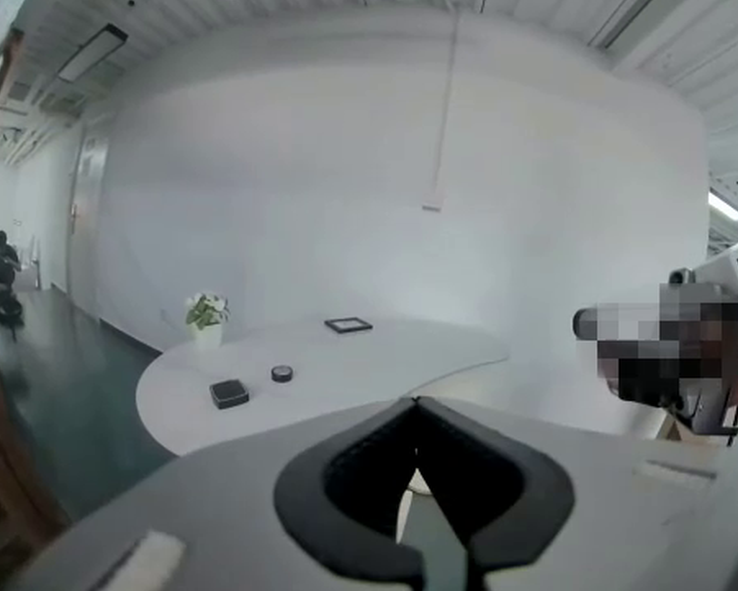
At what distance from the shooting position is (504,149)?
101.5 cm

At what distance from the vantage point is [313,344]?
79.7 cm

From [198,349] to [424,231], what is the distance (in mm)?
1032

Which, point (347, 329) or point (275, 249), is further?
point (275, 249)

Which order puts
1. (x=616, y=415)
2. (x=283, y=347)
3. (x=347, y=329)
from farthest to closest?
1. (x=616, y=415)
2. (x=347, y=329)
3. (x=283, y=347)

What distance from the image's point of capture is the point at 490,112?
3.261 ft

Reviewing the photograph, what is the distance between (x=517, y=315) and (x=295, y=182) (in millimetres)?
1397

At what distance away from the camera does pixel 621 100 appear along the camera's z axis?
0.76 metres

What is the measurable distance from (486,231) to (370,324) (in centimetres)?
73.1

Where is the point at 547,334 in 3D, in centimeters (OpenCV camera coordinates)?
(95.5, 23.1, 111.5)

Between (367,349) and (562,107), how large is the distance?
162.5 cm

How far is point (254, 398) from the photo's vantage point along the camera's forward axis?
489 millimetres

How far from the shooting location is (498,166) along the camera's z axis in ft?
3.41

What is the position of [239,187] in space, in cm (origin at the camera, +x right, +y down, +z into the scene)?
(-78.7, -62.1, 135.6)

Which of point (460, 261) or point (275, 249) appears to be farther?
point (275, 249)

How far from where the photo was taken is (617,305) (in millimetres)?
988

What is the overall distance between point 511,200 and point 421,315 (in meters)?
0.76

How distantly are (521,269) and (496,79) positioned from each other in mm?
1086

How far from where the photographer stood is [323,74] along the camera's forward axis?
114.3cm

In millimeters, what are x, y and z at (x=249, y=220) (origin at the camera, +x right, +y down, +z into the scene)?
(-702, -423, 1371)

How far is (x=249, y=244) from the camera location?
4.573 feet

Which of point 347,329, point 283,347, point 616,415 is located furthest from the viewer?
point 616,415
